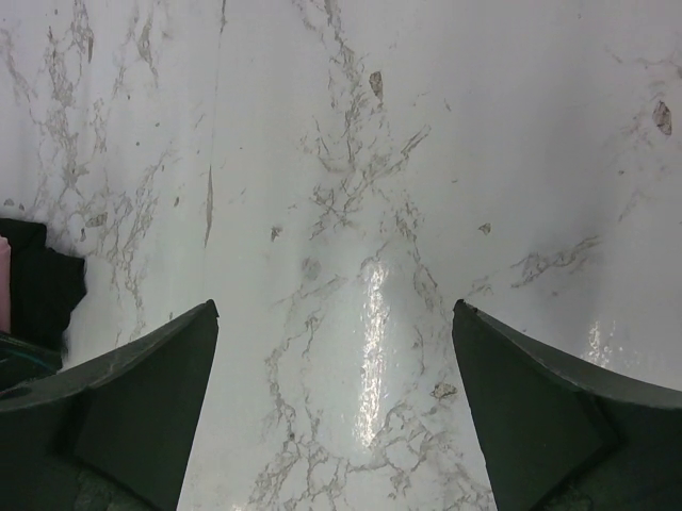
(1) What is the direct line distance between the surface at <160, 45> and the surface at <577, 87>?
[A] 26.7 cm
[B] 45.7 cm
Solution: [A] 26.7 cm
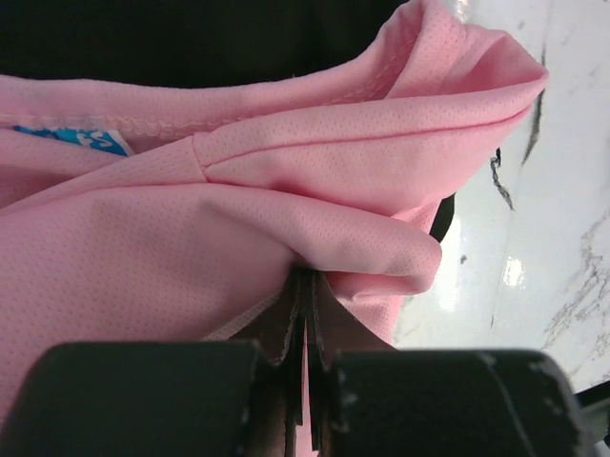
(2) What is the direct line distance between the surface at <150, 95> and the surface at <568, 74>?
[A] 10.2 cm
[B] 16.4 cm
Solution: [B] 16.4 cm
